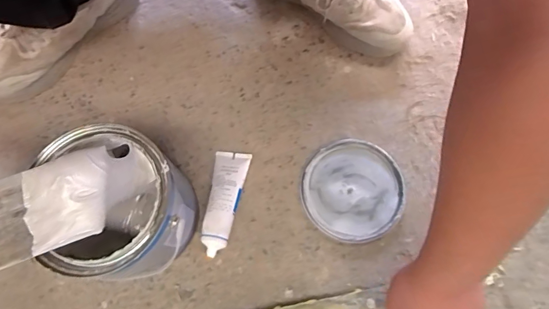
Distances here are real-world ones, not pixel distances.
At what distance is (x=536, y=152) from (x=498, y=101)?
0.036 m

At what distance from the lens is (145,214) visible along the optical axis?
47.1 cm

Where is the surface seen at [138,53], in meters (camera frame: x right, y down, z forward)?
(-0.223, -0.165, 0.603)

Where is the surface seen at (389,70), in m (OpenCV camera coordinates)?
(0.183, -0.135, 0.604)

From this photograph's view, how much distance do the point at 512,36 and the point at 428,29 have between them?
0.463 meters

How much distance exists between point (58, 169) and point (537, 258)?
606mm

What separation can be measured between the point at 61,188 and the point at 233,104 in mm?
303

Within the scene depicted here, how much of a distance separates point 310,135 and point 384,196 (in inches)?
5.41

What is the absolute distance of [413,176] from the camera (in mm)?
566

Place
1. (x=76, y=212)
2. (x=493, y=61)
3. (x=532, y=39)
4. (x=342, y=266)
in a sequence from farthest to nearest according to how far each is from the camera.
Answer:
1. (x=342, y=266)
2. (x=76, y=212)
3. (x=493, y=61)
4. (x=532, y=39)

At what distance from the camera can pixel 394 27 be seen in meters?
0.567

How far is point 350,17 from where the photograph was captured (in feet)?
1.853

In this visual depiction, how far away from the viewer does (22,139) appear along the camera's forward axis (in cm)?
56.5

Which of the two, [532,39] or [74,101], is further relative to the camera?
[74,101]

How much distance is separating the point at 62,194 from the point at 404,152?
1.477 feet

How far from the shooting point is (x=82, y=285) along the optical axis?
20.30 inches

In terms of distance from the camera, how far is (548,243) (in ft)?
1.797

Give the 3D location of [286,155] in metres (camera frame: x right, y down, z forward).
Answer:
(0.017, 0.000, 0.566)

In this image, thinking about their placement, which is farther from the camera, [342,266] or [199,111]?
[199,111]

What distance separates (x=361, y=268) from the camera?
525 mm

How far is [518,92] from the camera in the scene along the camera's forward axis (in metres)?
0.220

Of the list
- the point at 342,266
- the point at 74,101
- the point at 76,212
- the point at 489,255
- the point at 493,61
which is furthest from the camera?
the point at 74,101

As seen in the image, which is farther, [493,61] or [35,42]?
[35,42]
